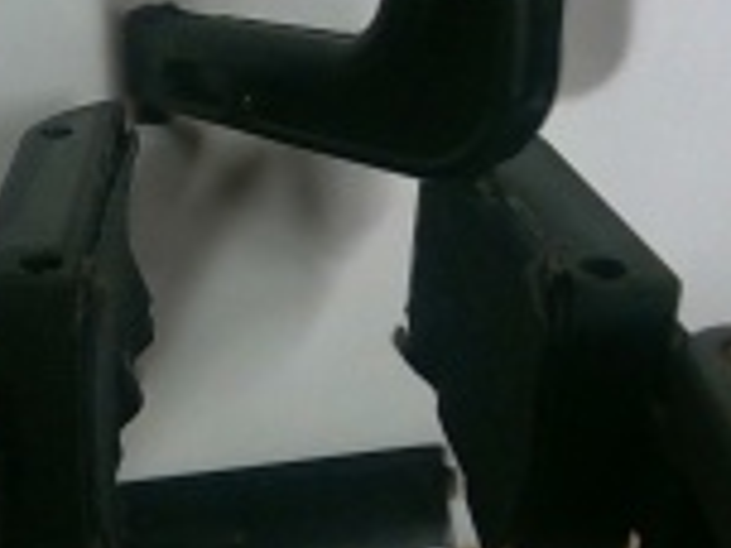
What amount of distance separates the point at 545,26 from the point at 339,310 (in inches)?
3.34

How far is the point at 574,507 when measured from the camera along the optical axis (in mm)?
83

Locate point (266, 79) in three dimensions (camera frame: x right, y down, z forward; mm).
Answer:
(-9, -17, 89)

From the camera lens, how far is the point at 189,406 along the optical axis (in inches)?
5.84

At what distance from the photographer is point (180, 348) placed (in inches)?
5.64

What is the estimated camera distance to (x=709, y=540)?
7.5cm

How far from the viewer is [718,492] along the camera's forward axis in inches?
2.80

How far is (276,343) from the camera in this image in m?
0.15

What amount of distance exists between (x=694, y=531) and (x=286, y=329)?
0.08 metres

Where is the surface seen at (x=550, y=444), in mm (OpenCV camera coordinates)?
(13, 12, 81)

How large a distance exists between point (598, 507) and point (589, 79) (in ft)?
0.28

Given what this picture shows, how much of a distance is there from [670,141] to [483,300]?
84 millimetres

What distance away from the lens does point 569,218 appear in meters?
0.09

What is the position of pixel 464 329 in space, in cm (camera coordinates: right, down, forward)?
(0.8, 0.5, 9.3)

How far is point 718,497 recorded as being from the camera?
0.233 feet

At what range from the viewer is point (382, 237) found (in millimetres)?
147
